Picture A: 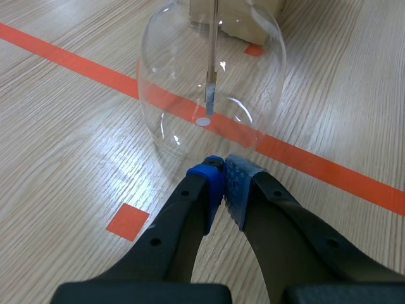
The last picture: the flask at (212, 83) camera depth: 0.162 m
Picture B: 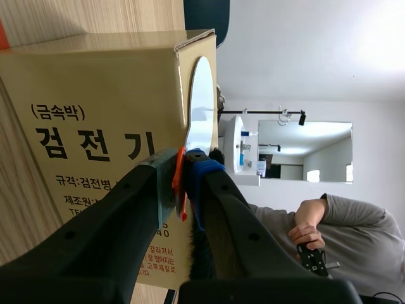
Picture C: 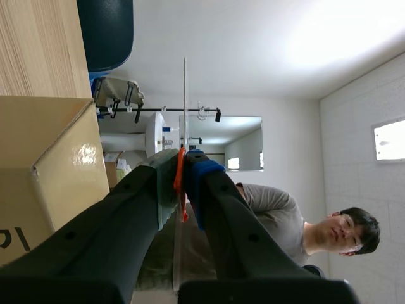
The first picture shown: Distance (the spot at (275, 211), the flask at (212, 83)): 0.097 m
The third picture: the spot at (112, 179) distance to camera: 2.044 m
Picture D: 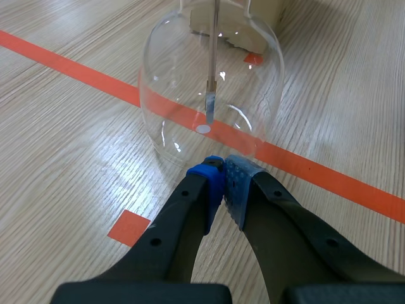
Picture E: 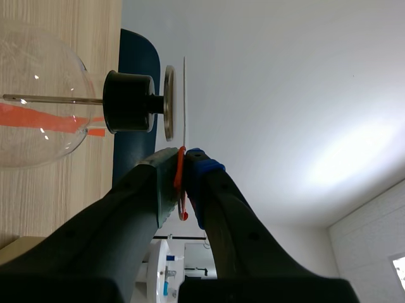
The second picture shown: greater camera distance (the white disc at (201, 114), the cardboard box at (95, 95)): The white disc
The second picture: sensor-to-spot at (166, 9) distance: 0.368 m
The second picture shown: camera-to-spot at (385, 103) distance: 2.273 m
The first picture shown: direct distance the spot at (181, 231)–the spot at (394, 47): 0.324 m
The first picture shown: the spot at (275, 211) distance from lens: 0.096 m
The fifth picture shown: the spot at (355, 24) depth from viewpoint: 0.916 m
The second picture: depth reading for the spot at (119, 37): 0.158 m
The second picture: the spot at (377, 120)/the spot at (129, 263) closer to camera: The spot at (129, 263)
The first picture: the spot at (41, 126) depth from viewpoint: 0.195 m
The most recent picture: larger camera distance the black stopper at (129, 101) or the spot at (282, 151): The spot at (282, 151)
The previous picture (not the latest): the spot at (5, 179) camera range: 0.175 m
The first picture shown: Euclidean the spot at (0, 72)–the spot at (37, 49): 0.042 m
